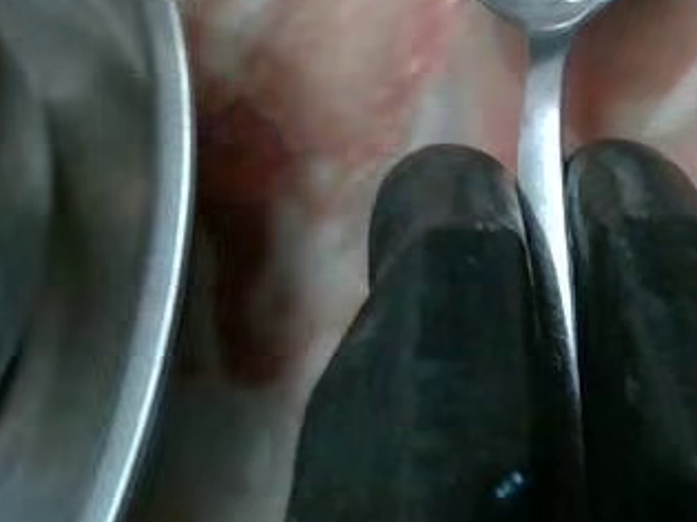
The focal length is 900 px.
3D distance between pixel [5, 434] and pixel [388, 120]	75 millimetres
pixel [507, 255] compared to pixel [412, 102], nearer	Pixel [507, 255]
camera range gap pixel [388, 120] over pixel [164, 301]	33 millimetres
